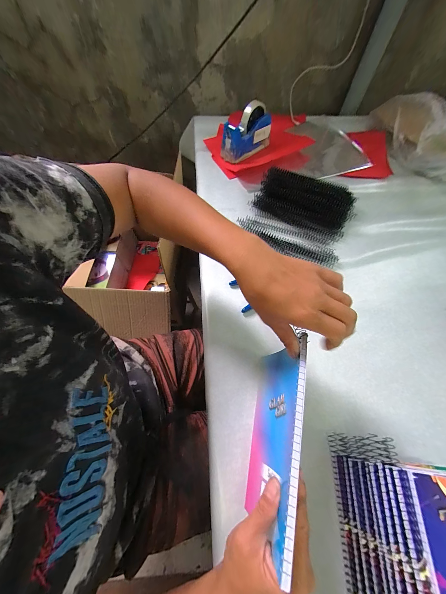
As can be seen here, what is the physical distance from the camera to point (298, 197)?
0.514 metres

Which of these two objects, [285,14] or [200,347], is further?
[285,14]

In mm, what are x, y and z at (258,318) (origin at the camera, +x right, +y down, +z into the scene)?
(67, 41, 399)

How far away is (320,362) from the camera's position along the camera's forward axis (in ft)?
1.205

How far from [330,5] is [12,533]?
48.92 inches

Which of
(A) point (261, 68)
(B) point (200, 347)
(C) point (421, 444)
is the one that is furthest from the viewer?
(A) point (261, 68)

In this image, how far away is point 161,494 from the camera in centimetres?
34.2

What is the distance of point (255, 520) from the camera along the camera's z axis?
0.193 metres

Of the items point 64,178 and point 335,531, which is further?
point 335,531

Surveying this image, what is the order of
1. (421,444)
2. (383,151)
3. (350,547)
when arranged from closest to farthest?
(350,547) < (421,444) < (383,151)

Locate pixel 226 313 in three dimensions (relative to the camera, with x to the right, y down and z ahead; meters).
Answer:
(0.007, 0.032, 0.404)

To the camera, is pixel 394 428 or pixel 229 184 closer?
pixel 394 428

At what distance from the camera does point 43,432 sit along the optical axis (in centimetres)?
16.6

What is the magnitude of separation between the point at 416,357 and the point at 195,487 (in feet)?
1.462

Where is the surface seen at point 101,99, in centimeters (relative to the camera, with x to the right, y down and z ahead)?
(-42.3, -68.8, 74.3)

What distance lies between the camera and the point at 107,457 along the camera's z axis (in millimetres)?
229

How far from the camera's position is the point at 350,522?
0.857ft

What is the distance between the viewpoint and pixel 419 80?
2.562 feet

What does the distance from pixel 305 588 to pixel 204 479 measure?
247 millimetres

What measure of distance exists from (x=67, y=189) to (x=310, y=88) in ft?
3.280

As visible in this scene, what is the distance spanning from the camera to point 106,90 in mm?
717

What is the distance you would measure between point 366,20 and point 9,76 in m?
1.135

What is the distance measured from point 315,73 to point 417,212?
24.00 inches
